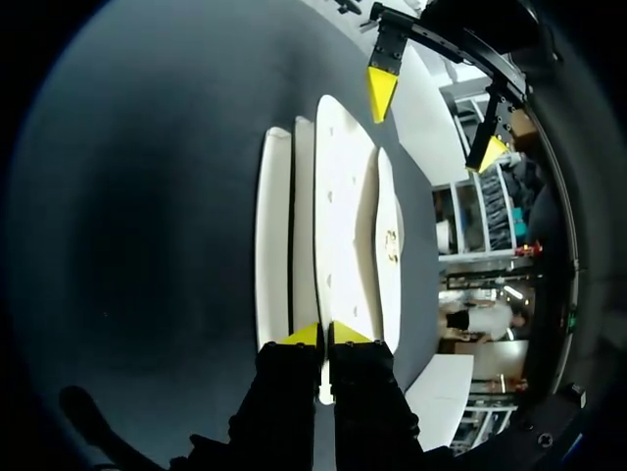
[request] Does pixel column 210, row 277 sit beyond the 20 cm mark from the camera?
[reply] No
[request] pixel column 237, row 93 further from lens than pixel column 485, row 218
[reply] No
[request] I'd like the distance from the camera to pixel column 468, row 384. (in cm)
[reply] 31.0 cm
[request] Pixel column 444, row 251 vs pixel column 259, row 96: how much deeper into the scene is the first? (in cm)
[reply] 201.1 cm
